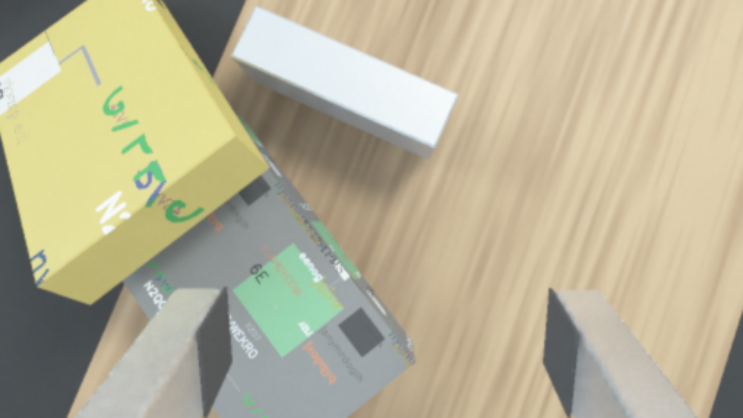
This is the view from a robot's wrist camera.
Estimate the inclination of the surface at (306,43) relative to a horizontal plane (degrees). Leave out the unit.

0

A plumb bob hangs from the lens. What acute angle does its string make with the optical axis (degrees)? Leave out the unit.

3

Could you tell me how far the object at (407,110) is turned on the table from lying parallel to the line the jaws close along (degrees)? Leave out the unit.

24

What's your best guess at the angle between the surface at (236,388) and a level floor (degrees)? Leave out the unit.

0

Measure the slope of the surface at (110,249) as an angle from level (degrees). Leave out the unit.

61

